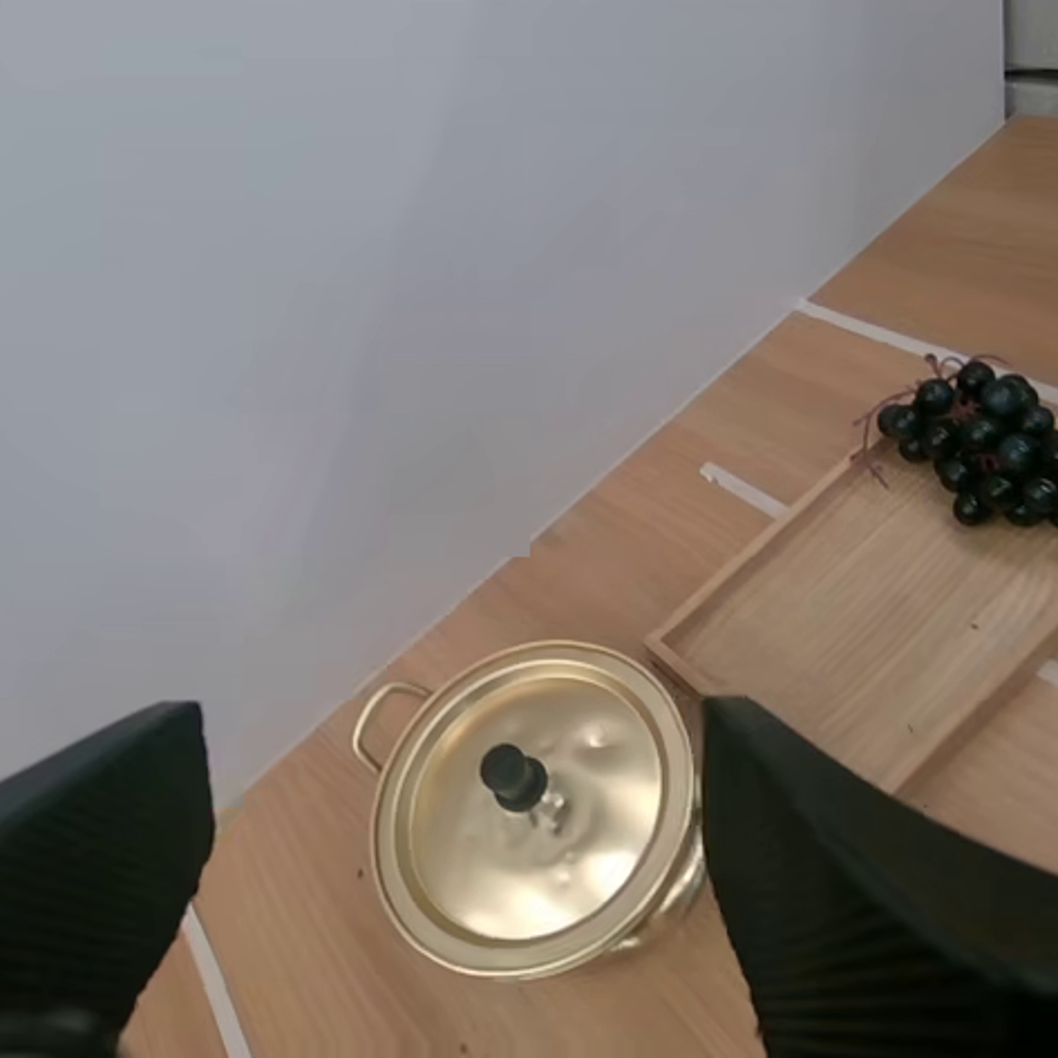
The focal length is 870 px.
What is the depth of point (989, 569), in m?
0.473
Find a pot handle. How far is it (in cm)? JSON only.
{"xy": [392, 687], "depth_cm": 57.1}
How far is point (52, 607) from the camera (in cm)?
45.2
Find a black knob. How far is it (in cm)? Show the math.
Position in the image: (513, 777)
Opposite edges: (484, 761), (541, 796)
Size in the image = sqrt((541 - 484)^2 + (796 - 761)^2) = 67 px
Real size: about 3.3 cm
Distance from the camera = focal length * real size / size in the image = 870 * 3.3 / 67 = 42.9 cm
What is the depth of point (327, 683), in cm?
58.9
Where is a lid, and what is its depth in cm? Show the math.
Position in the image: (533, 822)
Opposite edges: (534, 645), (534, 974)
Size in the image = 974 - 645 = 329 px
Real size: about 16.4 cm
Distance from the camera = focal length * real size / size in the image = 870 * 16.4 / 329 = 43.4 cm
